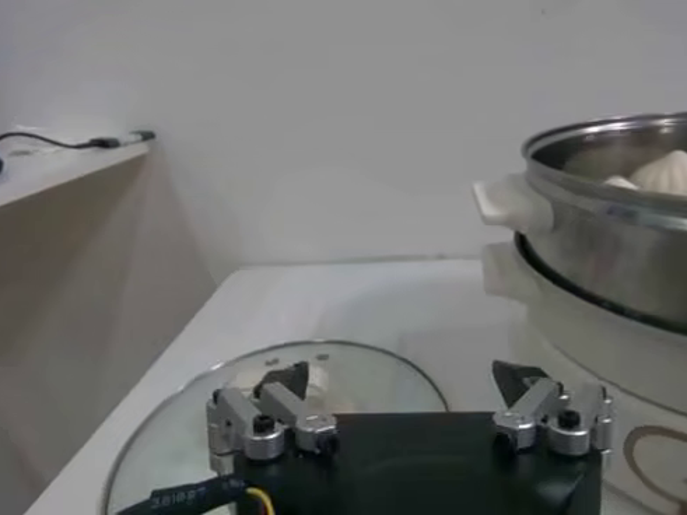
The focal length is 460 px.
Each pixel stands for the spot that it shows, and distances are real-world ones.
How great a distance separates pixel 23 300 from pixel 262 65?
59.4cm

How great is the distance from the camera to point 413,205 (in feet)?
2.20

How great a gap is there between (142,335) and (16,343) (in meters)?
0.25

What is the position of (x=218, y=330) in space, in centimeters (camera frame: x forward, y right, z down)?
(57.7, -15.2, 9.0)

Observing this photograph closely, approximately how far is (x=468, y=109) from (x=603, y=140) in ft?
0.78

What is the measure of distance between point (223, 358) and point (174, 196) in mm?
314

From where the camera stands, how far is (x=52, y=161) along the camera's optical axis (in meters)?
0.58

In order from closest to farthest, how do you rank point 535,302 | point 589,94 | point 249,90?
point 535,302, point 589,94, point 249,90

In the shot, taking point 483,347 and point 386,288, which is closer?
point 483,347

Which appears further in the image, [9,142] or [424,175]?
[9,142]

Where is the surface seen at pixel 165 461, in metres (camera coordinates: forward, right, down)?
(0.387, -0.146, 0.168)

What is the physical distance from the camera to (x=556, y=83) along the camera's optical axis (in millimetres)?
572

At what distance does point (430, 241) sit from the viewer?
2.257 feet

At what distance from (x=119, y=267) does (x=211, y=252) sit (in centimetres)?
16.4

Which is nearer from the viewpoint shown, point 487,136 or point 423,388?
point 423,388

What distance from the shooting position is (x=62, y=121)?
70.7 cm

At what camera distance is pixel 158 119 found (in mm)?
683

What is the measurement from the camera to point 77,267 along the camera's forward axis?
2.606 feet

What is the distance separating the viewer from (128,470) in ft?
1.26

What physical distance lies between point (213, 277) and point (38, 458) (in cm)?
61.4

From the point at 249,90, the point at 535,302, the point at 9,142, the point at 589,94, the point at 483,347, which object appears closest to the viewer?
the point at 535,302

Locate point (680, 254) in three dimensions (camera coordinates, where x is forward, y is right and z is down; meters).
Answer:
(0.214, 0.167, -0.002)

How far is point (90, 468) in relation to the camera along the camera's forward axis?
0.40 metres
